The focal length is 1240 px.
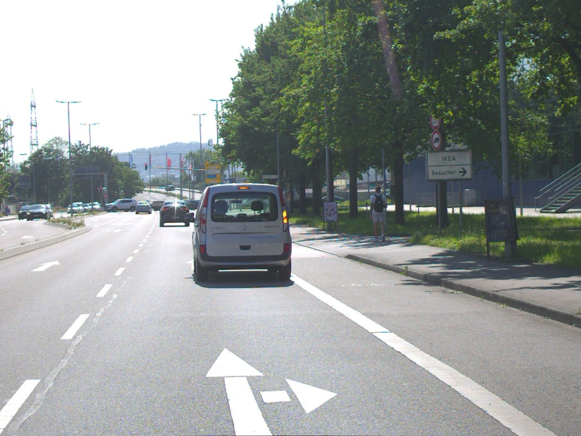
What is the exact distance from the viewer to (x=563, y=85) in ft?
105

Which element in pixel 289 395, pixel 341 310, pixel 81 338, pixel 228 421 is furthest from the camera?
pixel 341 310

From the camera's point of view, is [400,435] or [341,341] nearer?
[400,435]

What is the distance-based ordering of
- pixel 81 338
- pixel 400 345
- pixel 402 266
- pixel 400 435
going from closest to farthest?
pixel 400 435 < pixel 400 345 < pixel 81 338 < pixel 402 266

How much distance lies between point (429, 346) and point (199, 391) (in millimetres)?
3433

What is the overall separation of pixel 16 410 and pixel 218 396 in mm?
1514

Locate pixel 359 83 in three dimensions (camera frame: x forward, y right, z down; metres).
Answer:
(51.02, 2.83, -5.50)

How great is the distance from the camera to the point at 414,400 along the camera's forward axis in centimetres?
910

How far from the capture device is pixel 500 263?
24.3 metres

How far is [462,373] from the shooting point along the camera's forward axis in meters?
10.4

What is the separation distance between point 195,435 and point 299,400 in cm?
138

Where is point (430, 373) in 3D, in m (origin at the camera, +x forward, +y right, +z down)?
(10.52, 1.19, 1.31)

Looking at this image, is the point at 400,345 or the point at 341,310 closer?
the point at 400,345

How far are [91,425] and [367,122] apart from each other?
152ft

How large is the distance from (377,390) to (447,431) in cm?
169

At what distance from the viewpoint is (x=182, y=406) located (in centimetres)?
897

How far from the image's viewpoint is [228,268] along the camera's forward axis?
895 inches

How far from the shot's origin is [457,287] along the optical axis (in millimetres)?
20532

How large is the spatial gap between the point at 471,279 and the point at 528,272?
1.59m

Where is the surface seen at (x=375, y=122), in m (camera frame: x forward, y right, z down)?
(54.10, 3.68, -4.10)

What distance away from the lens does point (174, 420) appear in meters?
8.37

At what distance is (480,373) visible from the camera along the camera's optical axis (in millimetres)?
10418

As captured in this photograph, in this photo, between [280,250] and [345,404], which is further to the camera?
[280,250]
